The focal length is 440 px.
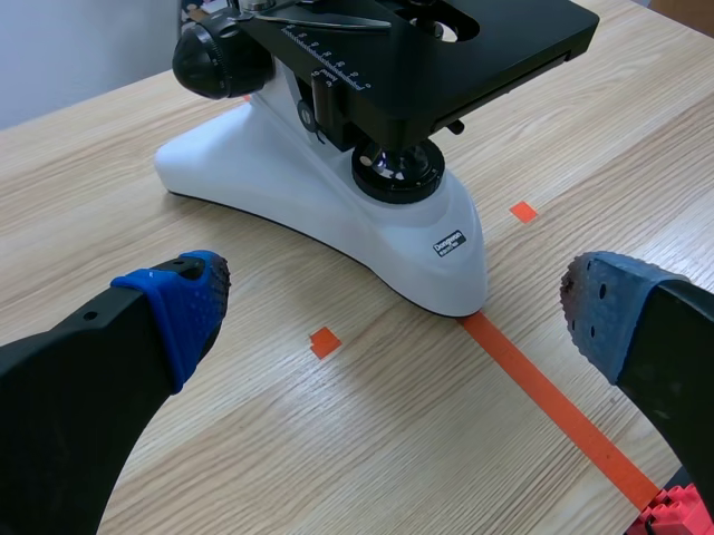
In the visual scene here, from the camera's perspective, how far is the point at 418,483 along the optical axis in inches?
10.66

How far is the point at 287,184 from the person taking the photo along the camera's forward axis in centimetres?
33.8

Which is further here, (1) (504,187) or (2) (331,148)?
(1) (504,187)

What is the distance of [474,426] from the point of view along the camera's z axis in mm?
290

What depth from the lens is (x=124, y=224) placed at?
0.381 meters

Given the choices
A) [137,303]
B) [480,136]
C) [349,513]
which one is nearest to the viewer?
[137,303]

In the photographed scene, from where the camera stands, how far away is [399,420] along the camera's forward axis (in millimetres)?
291

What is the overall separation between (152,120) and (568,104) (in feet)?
1.480

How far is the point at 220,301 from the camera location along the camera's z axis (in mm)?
111

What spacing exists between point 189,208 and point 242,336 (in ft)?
0.463

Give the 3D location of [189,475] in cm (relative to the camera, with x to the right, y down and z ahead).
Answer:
(-10.7, 12.5, 27.1)

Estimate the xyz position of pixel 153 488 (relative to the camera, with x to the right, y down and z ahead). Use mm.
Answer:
(-127, 131, 266)

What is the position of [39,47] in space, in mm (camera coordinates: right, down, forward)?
(-795, -566, 1075)

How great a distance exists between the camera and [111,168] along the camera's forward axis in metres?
0.418

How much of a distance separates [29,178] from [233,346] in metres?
0.278

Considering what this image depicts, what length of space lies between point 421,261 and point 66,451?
0.247 metres

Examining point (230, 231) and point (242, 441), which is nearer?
point (242, 441)

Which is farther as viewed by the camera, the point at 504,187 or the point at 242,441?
the point at 504,187

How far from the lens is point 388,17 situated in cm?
22.6

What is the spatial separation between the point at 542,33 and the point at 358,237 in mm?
167

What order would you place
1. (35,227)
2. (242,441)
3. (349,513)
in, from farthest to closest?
(35,227) > (242,441) > (349,513)

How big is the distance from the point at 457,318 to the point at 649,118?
0.345 meters

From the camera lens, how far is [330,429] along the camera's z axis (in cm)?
28.8
